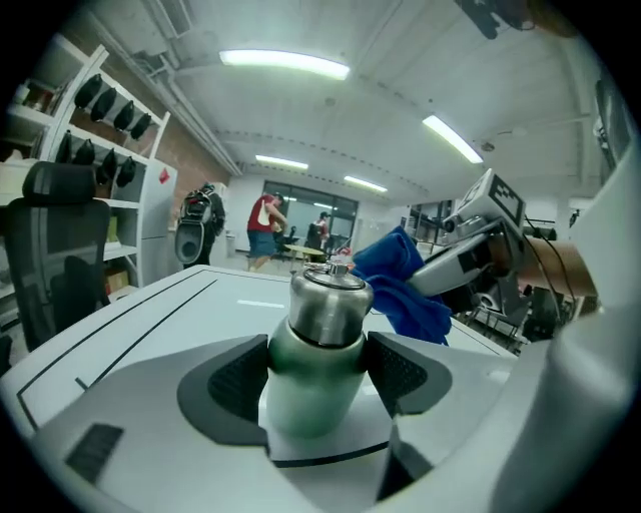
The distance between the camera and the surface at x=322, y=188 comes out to 499 centimeters.
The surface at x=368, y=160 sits 314 centimeters from the camera.
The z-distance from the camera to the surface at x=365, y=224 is 523 centimeters.
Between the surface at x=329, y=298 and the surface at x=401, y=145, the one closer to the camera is the surface at x=329, y=298.
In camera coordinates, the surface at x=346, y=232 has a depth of 544 centimeters.
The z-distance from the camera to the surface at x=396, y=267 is 13 centimeters.
